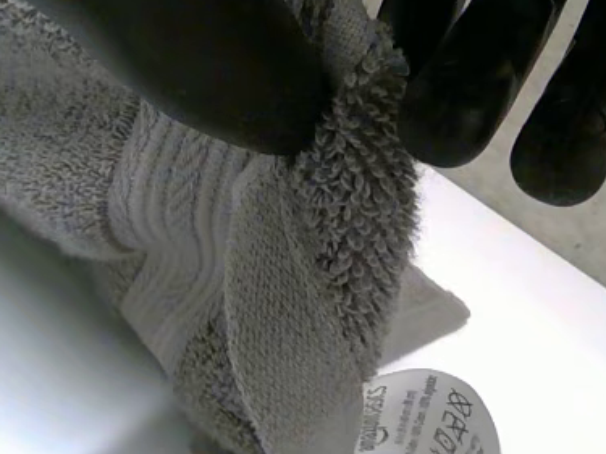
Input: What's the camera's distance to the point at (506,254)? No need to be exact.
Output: approx. 55 cm
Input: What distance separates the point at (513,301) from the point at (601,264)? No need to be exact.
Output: approx. 17 cm
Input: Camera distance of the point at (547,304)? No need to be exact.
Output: approx. 50 cm
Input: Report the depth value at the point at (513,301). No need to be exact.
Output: approx. 48 cm
